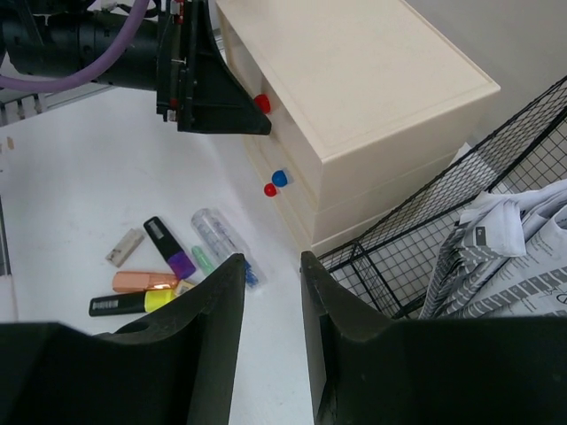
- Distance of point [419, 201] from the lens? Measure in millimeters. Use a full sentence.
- The camera sees point [419, 201] at a depth of 421 millimeters.
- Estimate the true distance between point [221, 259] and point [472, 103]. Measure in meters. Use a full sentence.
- Point [221, 259] and point [472, 103] sit about 0.335 meters from each other.
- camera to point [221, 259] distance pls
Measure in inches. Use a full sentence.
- The distance between the lens and point [221, 259] is 18.3 inches.
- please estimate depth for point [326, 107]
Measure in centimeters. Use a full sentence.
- Relative to the camera, point [326, 107] sits at a depth of 28.0 centimeters.
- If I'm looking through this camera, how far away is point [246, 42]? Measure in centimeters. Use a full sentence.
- From the viewpoint of this photo, point [246, 42] is 31.9 centimeters away.
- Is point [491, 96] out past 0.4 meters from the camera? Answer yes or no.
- no
